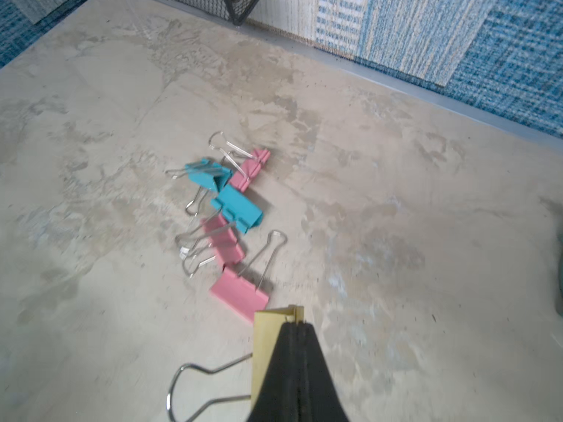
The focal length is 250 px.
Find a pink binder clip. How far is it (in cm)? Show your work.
Pixel: (233, 288)
Endpoints: (230, 306), (285, 235)
Apparent size = √((285 - 230)² + (306 - 235)²) = 90 px
Real size ≈ 8.2 cm
Distance = focal length × real size / apparent size = 250 × 8.2 / 90 = 22.8 cm
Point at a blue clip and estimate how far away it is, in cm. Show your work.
Pixel: (240, 211)
Endpoints: (218, 193), (256, 225)
Apparent size = √((256 - 218)² + (225 - 193)²) = 50 px
Real size ≈ 5.3 cm
Distance = focal length × real size / apparent size = 250 × 5.3 / 50 = 26.5 cm
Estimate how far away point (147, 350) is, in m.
0.229
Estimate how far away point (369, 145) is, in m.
0.302
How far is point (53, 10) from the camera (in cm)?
44.4
